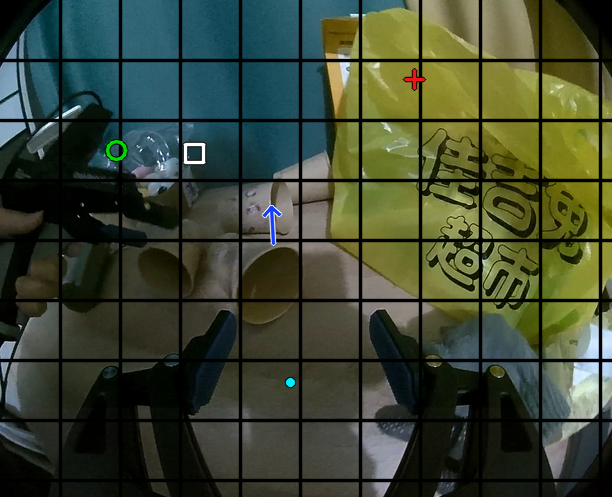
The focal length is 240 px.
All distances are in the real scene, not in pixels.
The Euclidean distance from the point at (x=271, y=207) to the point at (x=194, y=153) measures 28.2 cm.
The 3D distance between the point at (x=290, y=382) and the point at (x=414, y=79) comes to 25.6 cm.
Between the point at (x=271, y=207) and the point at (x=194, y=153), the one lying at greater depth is the point at (x=194, y=153).
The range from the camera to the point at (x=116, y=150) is 34.7 cm.
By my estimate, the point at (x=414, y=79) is 13.1 cm from the camera.
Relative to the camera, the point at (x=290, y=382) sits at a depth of 16.7 cm.
